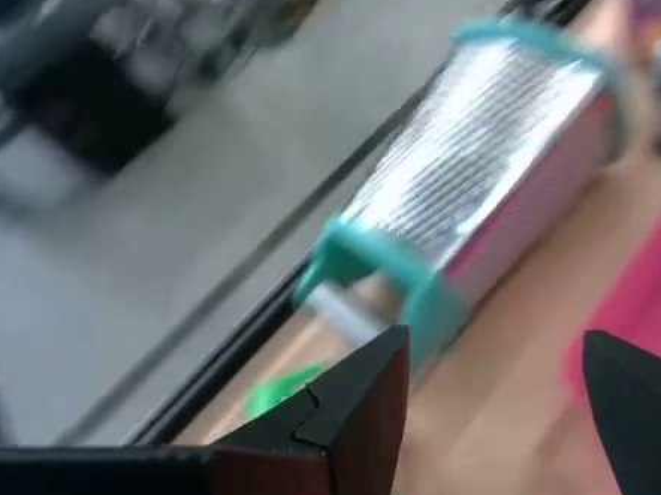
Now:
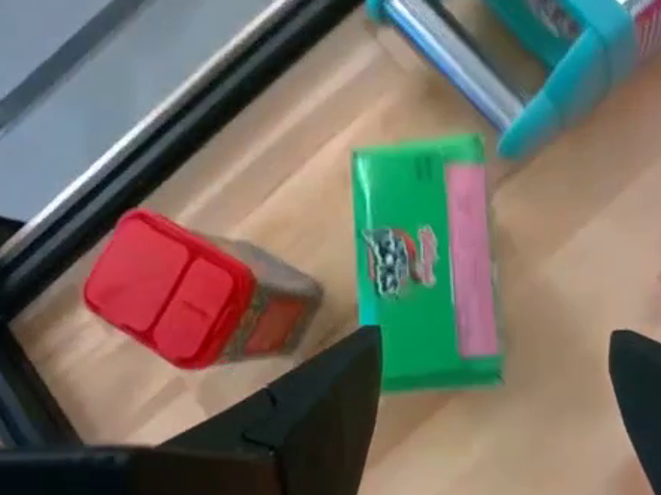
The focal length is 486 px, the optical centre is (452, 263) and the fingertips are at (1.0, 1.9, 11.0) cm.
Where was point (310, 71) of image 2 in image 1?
[278, 344]
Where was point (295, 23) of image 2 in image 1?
[261, 317]
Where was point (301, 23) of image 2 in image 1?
[264, 318]
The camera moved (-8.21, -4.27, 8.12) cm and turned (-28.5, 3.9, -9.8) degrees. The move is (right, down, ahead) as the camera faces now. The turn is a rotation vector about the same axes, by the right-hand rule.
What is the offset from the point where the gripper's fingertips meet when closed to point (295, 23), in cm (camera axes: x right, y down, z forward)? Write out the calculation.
Same point in image 1: (261, 317)
Lens distortion: small
With the camera's turn undone = (261, 317) rotated by (28.5, -3.9, 9.8) degrees = (217, 21)
Shift in x = 217 - 295 = -78 px
Pixels from centre = 217 - 452 = -235 px
Depth = (focal length × move right - pixels from centre × move ahead) / shift = (486 × (-8.21) - (-235) × 8.12) / (-78) = (-3990.06 - (-1908.2)) / (-78) = -2081.86 / (-78) = 26.7 cm
Right of the camera = (x - centre x) × depth / focal length = (295 - 452) × 26.7 / 486 = -8.6 cm
Down from the camera = (y - centre y) × depth / focal length = (23 - 263) × 26.7 / 486 = -13.2 cm
From the fingertips = (right, down, depth) - fingertips = (-8.6, -13.2, 26.7) - (1.0, 1.9, 11.0) = (-9.6, -15.1, 15.7) cm
Is that point where the fingertips would close? no
